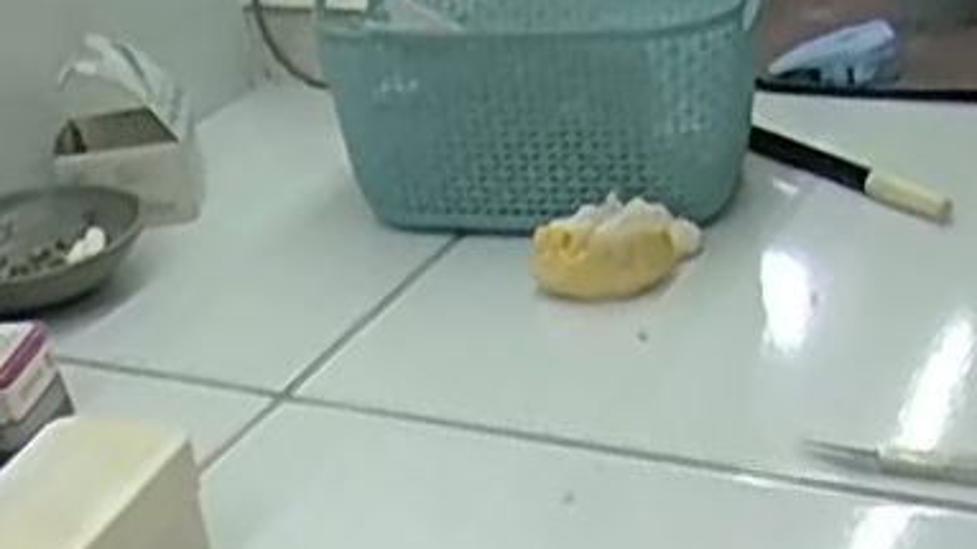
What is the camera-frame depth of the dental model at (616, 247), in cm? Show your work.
Edge pixels: (539, 290), (692, 221)
True span across the line of sight ≈ 6.1 cm
Span in the image = √((692 - 539)² + (290 - 221)²) = 168 px
Focal length ≈ 1540 px
Distance from the camera = focal length × true span / span in the image = 1540 × 6.1 / 168 = 55.9 cm
